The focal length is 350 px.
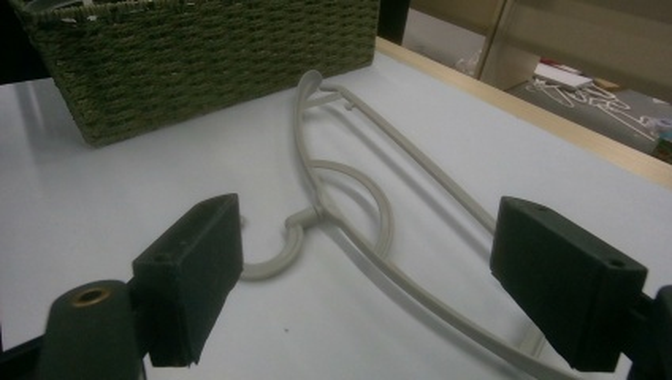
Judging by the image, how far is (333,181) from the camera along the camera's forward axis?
316 mm

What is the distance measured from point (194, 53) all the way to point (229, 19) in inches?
1.91

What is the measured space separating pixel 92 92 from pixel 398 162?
289 millimetres

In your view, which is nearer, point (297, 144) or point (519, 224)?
point (519, 224)

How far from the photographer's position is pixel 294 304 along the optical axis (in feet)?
0.735

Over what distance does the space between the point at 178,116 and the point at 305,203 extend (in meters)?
0.183

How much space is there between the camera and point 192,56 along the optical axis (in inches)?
13.50

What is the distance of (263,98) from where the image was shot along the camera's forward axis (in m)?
0.419

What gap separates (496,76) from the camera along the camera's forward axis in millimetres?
1812

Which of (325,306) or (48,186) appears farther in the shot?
(48,186)

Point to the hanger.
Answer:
(313, 214)

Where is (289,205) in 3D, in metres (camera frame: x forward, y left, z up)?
(0.290, 0.039, -0.013)

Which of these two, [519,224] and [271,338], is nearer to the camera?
[519,224]

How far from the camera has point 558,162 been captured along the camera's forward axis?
0.356 m

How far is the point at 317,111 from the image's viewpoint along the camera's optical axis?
0.406 meters

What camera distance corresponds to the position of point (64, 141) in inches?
13.25

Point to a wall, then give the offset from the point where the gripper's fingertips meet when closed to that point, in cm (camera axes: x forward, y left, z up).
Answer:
[214,54], offset (24.3, 13.4, 14.7)

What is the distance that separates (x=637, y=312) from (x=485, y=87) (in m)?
0.522

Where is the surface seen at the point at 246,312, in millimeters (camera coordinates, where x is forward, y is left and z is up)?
(218, 56, -78)
